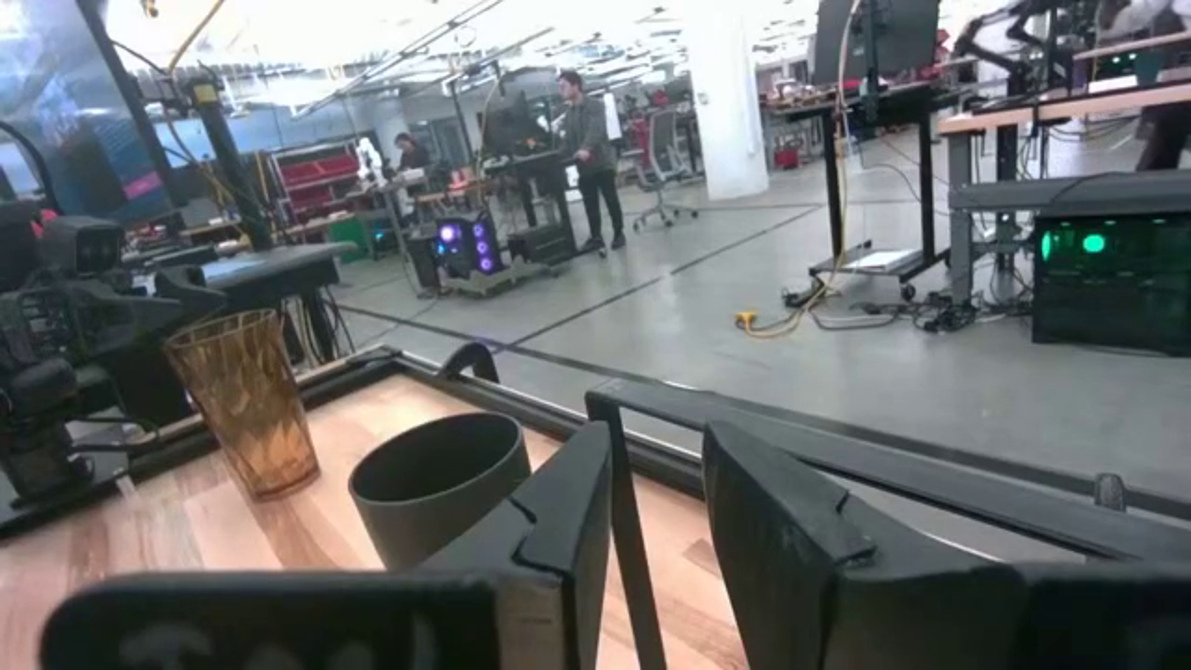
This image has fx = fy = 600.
Query: If the amber tumbler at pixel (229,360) were knocked directly away from the black cup, would it slide toward the right or left edge of the picture?
Result: Left
Query: Moving straight at a fixed speed, which of the amber tumbler or the black cup would take the camera more seconds to touch?
Result: The amber tumbler
Query: Towing the amber tumbler and the black cup away from the lens together, is the amber tumbler the trailing one?
Result: No
Query: To stack the amber tumbler on top of the black cup, which way across the picture must the amber tumbler be moved, right or left?
Result: Right
